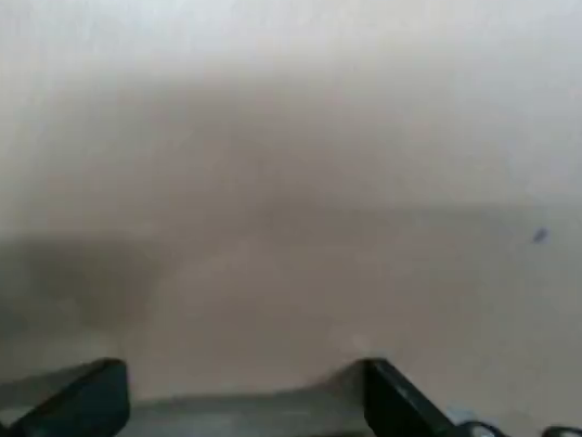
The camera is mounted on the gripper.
point <501, 168> depth (from camera): 12.0 cm
direct distance point <118, 321>–point <224, 145>: 6.4 cm
point <194, 252>–point <76, 131> distance: 4.7 cm
dist point <574, 8> to point <501, 168>: 4.4 cm
viewer distance to point <224, 145>: 11.5 cm
point <574, 8> observed depth: 11.1 cm
point <194, 252> distance to camera: 12.3 cm
